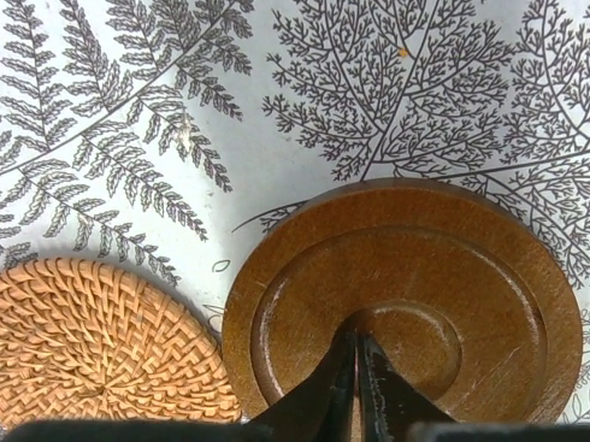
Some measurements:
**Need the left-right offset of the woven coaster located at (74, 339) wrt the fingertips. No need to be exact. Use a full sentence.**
The TCP must translate sideways to align with the woven coaster located at (74, 339), by 0.09 meters to the left.

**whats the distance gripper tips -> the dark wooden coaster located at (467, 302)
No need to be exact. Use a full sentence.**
The distance separating the dark wooden coaster located at (467, 302) from the fingertips is 0.04 meters.

